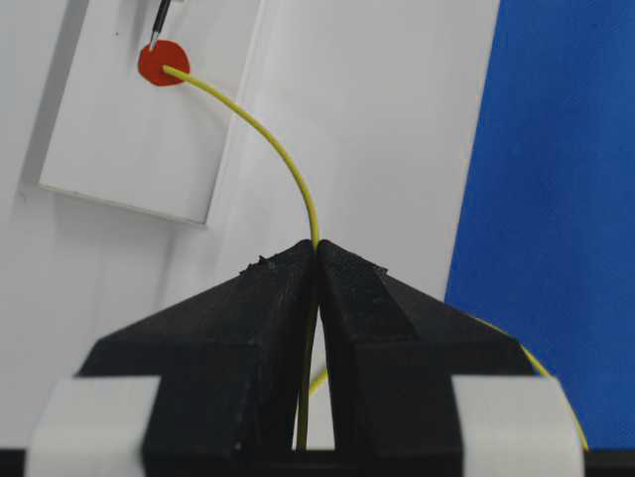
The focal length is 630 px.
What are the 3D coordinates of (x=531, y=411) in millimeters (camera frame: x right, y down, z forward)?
(23, 18, 65)

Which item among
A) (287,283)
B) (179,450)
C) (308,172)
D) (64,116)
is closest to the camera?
(179,450)

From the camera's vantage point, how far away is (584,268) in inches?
9.55

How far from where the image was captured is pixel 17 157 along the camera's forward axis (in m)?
0.221

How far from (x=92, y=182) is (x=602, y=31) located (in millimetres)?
201

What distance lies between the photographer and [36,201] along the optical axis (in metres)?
0.220

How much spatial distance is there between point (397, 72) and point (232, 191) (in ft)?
0.256

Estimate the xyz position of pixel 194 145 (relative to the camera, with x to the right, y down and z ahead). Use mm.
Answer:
(-37, -29, 208)

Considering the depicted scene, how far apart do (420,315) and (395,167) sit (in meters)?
0.151

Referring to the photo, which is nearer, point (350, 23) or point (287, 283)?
point (287, 283)

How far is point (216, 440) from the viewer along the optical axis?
6.1 centimetres

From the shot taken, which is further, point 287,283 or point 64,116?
point 64,116

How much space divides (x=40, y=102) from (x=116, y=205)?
1.97 inches

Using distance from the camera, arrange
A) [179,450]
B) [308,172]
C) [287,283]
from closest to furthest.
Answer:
[179,450], [287,283], [308,172]

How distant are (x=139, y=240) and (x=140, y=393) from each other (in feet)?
0.531

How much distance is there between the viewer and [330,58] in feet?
0.785

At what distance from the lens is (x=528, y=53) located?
246mm

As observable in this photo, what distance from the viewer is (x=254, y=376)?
0.234 feet

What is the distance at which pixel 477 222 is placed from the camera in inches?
9.51

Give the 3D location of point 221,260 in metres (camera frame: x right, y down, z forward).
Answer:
(-0.030, 0.009, 0.227)

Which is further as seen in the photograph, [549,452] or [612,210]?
[612,210]

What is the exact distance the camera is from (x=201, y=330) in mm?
84

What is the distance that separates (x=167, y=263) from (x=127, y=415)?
162 mm
